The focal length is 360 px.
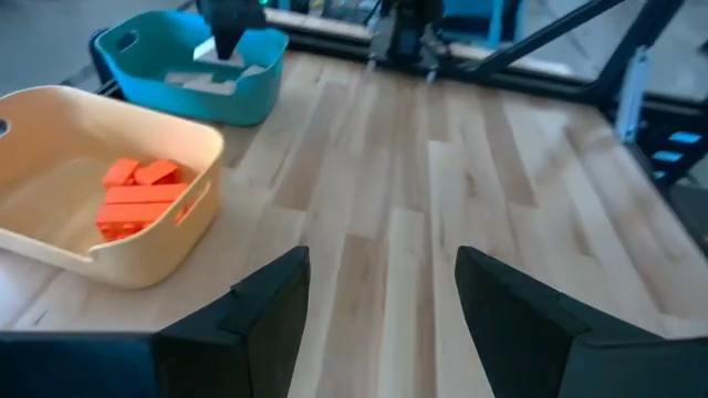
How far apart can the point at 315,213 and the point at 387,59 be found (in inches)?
14.54

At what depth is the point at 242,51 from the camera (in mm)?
514

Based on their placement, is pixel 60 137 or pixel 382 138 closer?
pixel 60 137

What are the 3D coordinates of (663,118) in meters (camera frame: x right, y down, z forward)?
(0.557, -0.152, 0.643)

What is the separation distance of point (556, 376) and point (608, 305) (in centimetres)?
35.3

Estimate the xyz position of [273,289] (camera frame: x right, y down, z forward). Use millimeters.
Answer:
(-17, 18, 75)

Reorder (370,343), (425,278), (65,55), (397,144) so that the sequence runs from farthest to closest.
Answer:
(65,55) → (397,144) → (425,278) → (370,343)

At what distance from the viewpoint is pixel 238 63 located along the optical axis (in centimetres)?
52.2

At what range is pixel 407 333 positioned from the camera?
0.29 metres

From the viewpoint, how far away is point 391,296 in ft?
1.04

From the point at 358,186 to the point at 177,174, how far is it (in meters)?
0.19

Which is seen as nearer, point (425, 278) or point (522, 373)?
point (522, 373)

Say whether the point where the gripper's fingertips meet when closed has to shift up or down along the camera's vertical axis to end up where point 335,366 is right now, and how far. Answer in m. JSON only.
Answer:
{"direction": "down", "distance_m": 0.104}

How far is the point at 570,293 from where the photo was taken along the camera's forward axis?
13.61 inches

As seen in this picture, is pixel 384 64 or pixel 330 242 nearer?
pixel 330 242

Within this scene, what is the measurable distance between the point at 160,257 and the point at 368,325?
0.561 feet

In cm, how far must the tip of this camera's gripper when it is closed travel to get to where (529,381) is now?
4.8

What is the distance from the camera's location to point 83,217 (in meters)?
0.33

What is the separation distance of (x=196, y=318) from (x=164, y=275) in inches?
10.47

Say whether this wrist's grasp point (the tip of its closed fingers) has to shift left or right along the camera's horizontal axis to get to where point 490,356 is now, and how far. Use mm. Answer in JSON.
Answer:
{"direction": "right", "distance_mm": 22}

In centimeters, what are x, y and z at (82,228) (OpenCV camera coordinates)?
(-24.5, 2.3, 31.7)

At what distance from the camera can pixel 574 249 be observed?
1.274 feet

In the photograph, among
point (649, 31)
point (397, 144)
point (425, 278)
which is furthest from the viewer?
point (649, 31)

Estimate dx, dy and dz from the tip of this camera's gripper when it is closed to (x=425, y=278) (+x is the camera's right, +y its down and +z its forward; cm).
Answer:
(5.4, 5.2, 22.7)

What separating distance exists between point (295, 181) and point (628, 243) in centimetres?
38.5

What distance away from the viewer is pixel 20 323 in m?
0.26

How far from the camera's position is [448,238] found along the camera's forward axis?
37.6 centimetres
